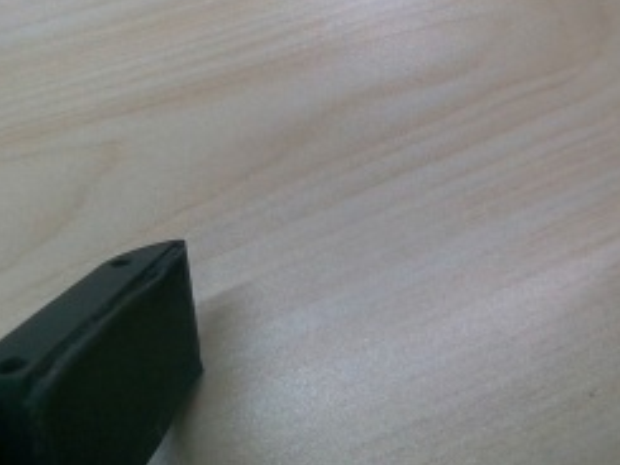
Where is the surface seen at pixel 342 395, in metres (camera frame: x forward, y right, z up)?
(0.096, 0.006, -0.028)

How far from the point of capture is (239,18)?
0.464 ft

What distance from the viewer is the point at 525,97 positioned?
119 mm

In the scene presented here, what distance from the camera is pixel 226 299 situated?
0.107m

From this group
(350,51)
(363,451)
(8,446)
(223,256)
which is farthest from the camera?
(350,51)

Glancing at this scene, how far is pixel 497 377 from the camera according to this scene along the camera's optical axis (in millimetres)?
92

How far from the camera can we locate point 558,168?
0.359ft

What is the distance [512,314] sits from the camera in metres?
0.097

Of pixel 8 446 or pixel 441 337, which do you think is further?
pixel 441 337

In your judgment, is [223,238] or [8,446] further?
[223,238]

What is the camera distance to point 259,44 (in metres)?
0.136

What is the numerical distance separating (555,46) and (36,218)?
0.121 m

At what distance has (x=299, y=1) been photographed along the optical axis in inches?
5.59

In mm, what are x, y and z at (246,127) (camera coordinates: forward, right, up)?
(125, -13, 23)

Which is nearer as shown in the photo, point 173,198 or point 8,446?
point 8,446

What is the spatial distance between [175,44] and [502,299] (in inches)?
3.89

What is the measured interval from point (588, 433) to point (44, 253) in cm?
10.7

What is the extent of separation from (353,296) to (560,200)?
47 millimetres

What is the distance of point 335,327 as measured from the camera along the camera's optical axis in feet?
0.333

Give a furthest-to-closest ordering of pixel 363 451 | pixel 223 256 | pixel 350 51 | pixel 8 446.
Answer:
1. pixel 350 51
2. pixel 223 256
3. pixel 363 451
4. pixel 8 446

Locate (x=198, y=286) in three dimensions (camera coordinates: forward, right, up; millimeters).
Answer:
(109, -21, -10)

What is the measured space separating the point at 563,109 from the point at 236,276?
3.11 inches
